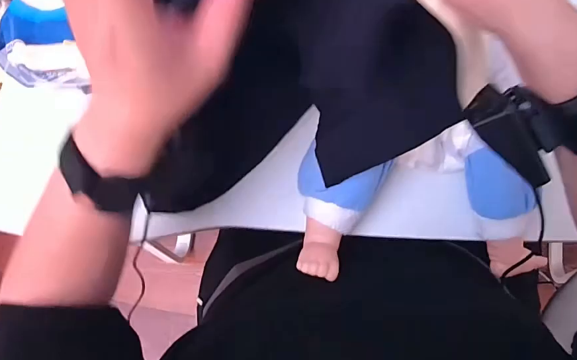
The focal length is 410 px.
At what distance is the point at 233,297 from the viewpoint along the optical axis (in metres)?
0.53

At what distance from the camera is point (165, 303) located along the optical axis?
43.41 inches

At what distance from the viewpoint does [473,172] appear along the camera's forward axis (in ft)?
1.08

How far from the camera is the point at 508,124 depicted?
0.20 meters

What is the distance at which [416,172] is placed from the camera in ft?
1.24

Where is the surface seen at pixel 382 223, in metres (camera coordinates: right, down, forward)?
(0.090, 0.042, 0.385)

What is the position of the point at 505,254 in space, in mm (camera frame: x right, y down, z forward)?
(205, 72, 342)

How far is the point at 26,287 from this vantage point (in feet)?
0.83

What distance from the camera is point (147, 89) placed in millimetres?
191

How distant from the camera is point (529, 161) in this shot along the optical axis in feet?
0.69

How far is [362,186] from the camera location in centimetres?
33.8
